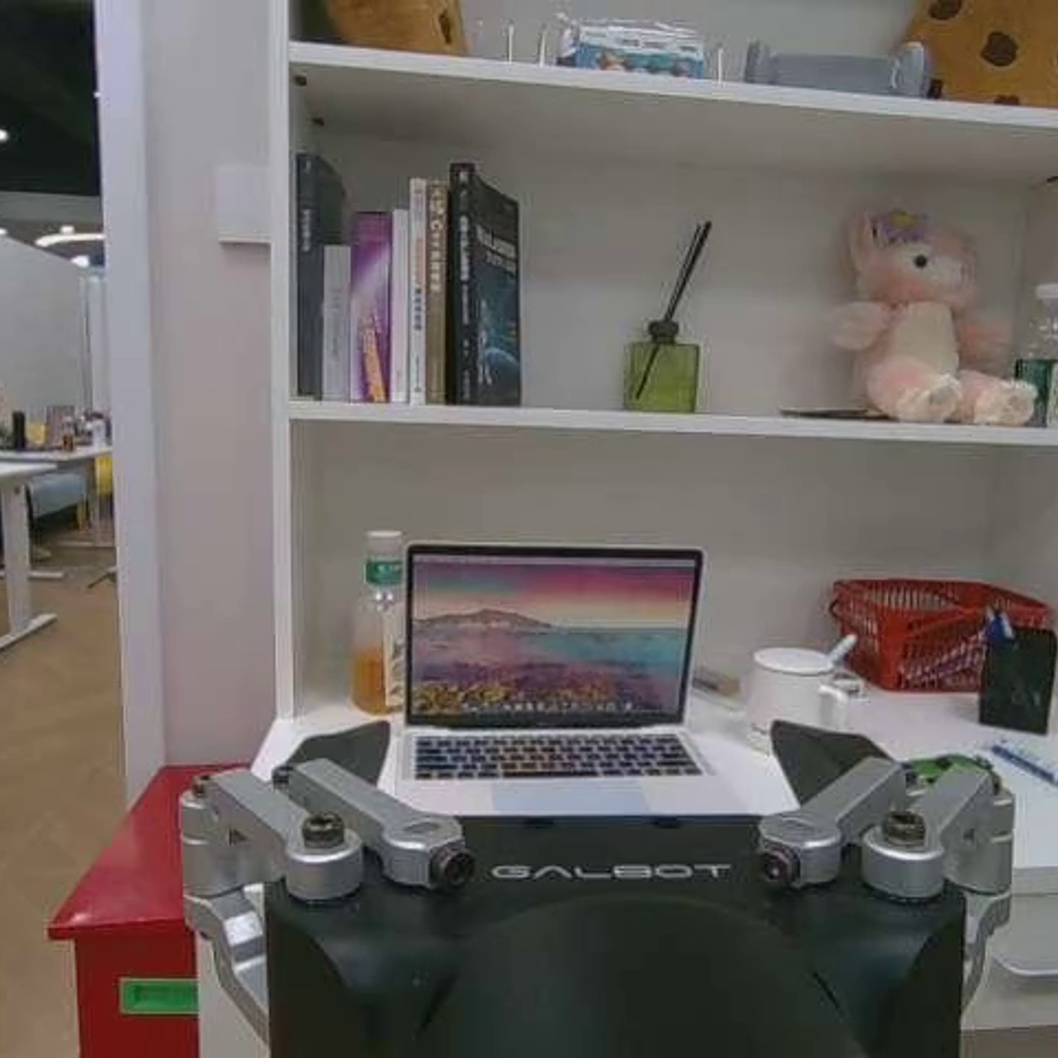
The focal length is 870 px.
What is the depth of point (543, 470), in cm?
117.2
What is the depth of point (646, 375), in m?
1.13
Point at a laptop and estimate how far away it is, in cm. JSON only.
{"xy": [547, 651], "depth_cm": 89.4}
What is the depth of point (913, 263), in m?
1.09
